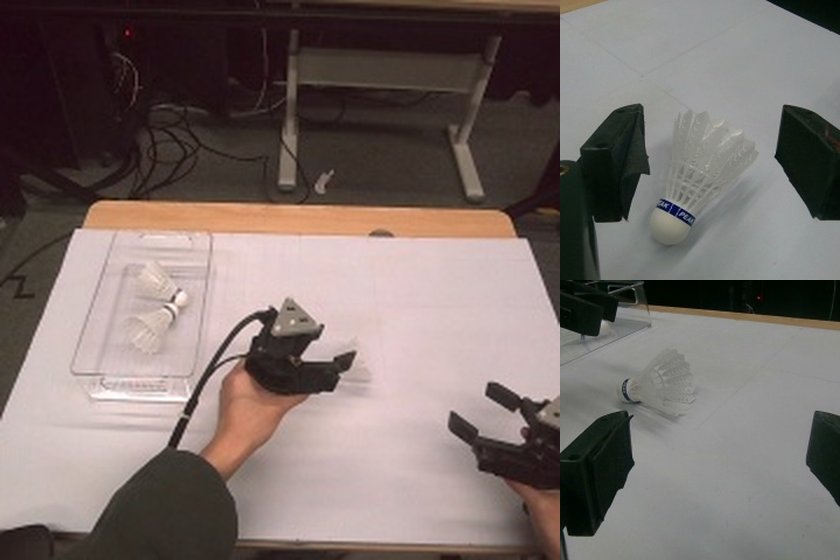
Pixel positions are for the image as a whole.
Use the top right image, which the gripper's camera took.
- nearer the camera, the spot at pixel (709, 165) or the spot at pixel (767, 15): spot at pixel (709, 165)
- the spot at pixel (687, 101) depth value (inches): 9.6
- the spot at pixel (666, 61) range from camera (inches): 11.0
- estimated depth of the spot at pixel (637, 67) (inches): 10.5
- estimated depth of the spot at pixel (813, 157) (inches): 2.8
- d(the spot at pixel (637, 67), the spot at pixel (817, 61)) (inches): 8.7
- depth reading for the spot at pixel (817, 61) (inches): 12.5
